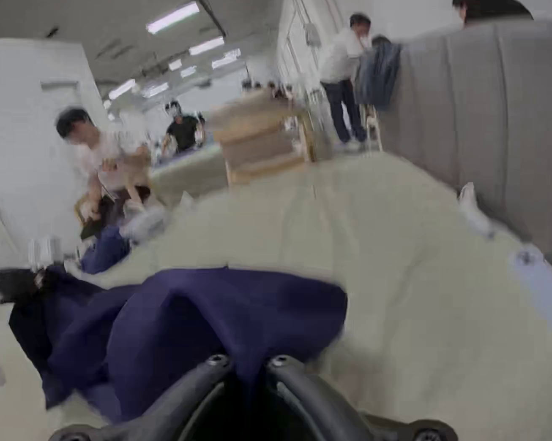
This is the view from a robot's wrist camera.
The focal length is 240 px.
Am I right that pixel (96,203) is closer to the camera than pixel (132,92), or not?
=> yes
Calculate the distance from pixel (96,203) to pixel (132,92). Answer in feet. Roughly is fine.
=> Roughly 26 ft in a straight line.
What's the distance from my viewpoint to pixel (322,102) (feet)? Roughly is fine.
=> Maybe 14 ft.
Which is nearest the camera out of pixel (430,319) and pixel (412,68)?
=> Should be pixel (430,319).
